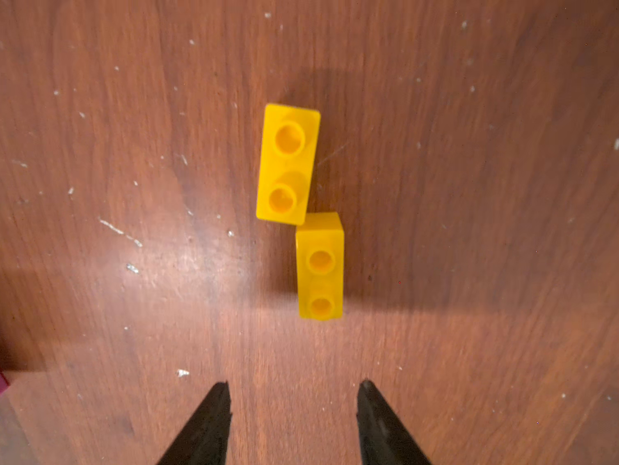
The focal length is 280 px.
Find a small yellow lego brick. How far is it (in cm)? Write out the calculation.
Pixel: (291, 129)
Endpoints: (260, 161), (312, 168)
Size in pixels = sqrt((312 - 260)^2 + (168 - 161)^2) = 52 px
Real size ≈ 1.5 cm
Distance = focal length * real size / size in pixels = 280 * 1.5 / 52 = 8.1 cm
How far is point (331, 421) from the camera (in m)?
0.14
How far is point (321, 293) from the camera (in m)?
0.09
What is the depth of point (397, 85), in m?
0.09
